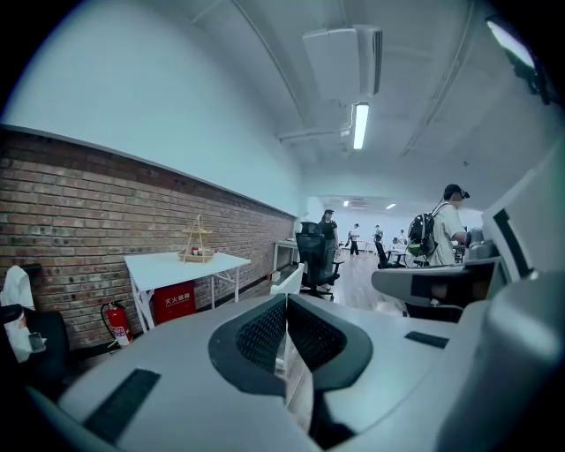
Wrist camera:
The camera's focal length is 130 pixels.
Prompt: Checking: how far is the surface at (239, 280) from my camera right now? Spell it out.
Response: one hundred eighty-three centimetres

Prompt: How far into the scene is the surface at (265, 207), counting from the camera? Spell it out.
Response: two hundred thirty-six centimetres

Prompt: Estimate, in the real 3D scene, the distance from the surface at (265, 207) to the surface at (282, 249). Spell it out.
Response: one hundred twenty-five centimetres

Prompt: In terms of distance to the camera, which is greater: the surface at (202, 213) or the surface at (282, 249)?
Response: the surface at (282, 249)

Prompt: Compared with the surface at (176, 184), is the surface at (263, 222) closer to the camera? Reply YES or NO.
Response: NO

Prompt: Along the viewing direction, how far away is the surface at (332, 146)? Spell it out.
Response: two hundred ninety-eight centimetres

